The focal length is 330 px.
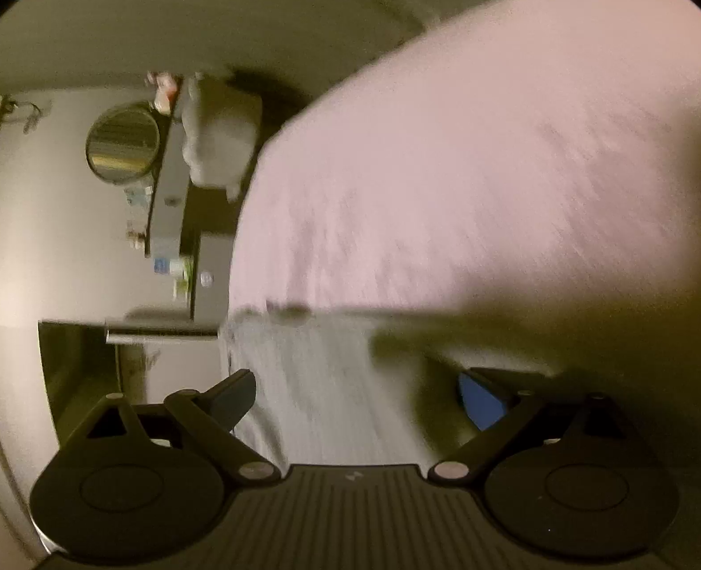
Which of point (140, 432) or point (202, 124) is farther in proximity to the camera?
point (202, 124)

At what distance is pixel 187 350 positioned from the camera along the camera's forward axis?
6.396ft

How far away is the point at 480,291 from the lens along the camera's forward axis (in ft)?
0.544

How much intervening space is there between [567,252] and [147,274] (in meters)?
2.051

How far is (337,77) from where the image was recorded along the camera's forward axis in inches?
49.28

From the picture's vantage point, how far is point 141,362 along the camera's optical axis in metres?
1.918

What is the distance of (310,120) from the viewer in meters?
0.430

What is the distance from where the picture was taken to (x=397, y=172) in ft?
0.819

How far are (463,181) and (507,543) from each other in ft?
0.624

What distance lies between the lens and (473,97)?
0.181 metres

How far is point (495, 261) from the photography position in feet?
0.525

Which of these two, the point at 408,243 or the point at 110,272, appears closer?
the point at 408,243

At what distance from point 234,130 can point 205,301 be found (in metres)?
0.850

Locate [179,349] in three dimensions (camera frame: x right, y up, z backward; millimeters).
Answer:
(-1116, -412, -1940)

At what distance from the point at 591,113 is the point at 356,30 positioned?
1.108 metres

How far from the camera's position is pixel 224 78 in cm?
125.3

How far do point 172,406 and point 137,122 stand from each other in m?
2.195

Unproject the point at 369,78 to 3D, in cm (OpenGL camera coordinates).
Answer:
(2.0, 22.2, -30.6)

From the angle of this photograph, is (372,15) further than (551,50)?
Yes

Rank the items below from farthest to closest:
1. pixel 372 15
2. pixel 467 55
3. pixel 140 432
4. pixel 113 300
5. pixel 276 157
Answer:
pixel 113 300
pixel 372 15
pixel 276 157
pixel 467 55
pixel 140 432

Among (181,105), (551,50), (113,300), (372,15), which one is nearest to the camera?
(551,50)

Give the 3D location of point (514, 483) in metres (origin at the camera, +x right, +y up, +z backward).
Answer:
(0.031, -0.037, -0.048)

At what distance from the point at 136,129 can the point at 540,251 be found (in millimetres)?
2203
